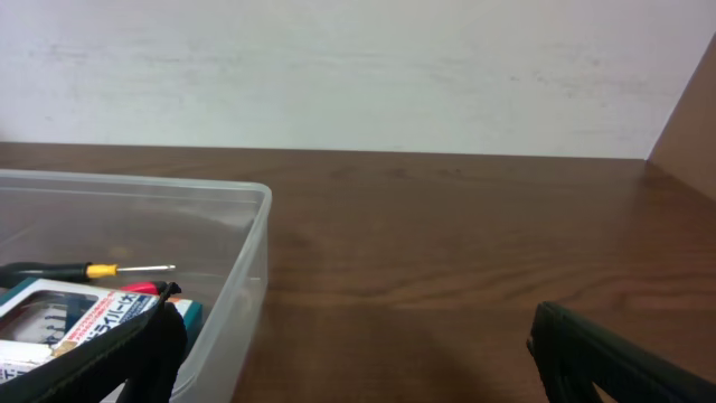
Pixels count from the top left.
Measure the sideways offset of the container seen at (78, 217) from the jaws.
[1] 241 mm to the left
[2] 241 mm to the right
Answer: [1] 241 mm to the left
How far are the tips of the gripper jaws from the black-handled screwdriver?
[1] 333 mm
[2] 511 mm
Answer: [1] 333 mm
How far ahead of your fingertips is the container, counting only the way the gripper faces?
[1] 53 mm
[2] 104 mm
[3] 204 mm
Answer: [3] 204 mm
